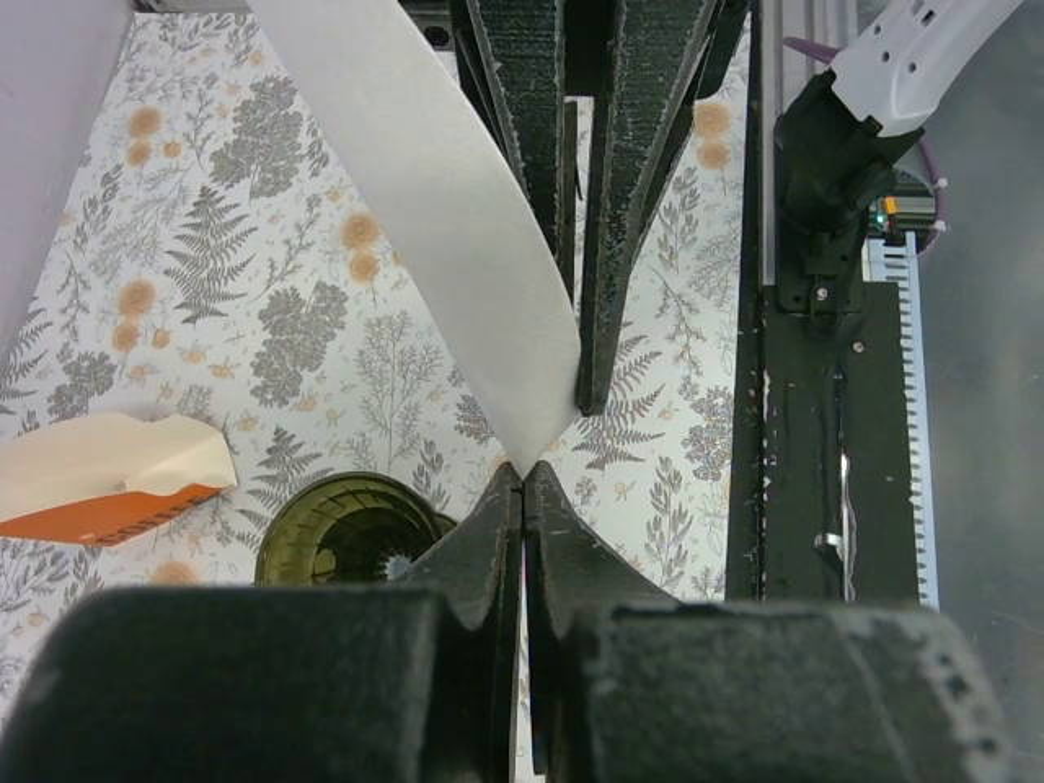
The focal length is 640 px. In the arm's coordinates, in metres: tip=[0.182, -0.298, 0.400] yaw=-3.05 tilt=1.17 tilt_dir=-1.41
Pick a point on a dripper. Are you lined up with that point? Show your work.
Dripper: at (346, 529)
Where the gripper would land if lowered vertically: (523, 477)
Error right in the image ≈ -0.144 m
Error up in the image ≈ 0.009 m (measured in the arm's xy plane; from this camera angle, the point appears below the landing spot)
Image right, in the arm's axes = (cos(yaw), sin(yaw)) = (cos(-3.05), sin(-3.05)) = (-0.996, -0.091)
Image up, in the arm's axes = (-sin(yaw), cos(yaw)) = (0.091, -0.996)
Move = error right · image right + error up · image up = -0.144 · (-0.996, -0.091) + 0.009 · (0.091, -0.996) = (0.144, 0.004) m
New position = tip + move = (0.182, -0.298) + (0.144, 0.004) = (0.326, -0.294) m
Length of the move = √(0.144² + 0.004²) = 0.144 m
Lined up (within 0.02 m)? 0.144 ≥ 0.02, so no
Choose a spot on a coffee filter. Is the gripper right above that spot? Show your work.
Coffee filter: at (437, 196)
Where the gripper would land if lowered vertically: (523, 477)
Error right in the image ≈ -0.005 m
Error up in the image ≈ 0.037 m
Image right, in the arm's axes = (cos(yaw), sin(yaw)) = (cos(-3.05), sin(-3.05)) = (-0.996, -0.091)
Image up, in the arm's axes = (-sin(yaw), cos(yaw)) = (0.091, -0.996)
Move = error right · image right + error up · image up = -0.005 · (-0.996, -0.091) + 0.037 · (0.091, -0.996) = (0.008, -0.036) m
New position = tip + move = (0.182, -0.298) + (0.008, -0.036) = (0.190, -0.334) m
Length of the move = √(0.008² + (-0.036)²) = 0.037 m
Lined up (within 0.02 m)? 0.037 ≥ 0.02, so no
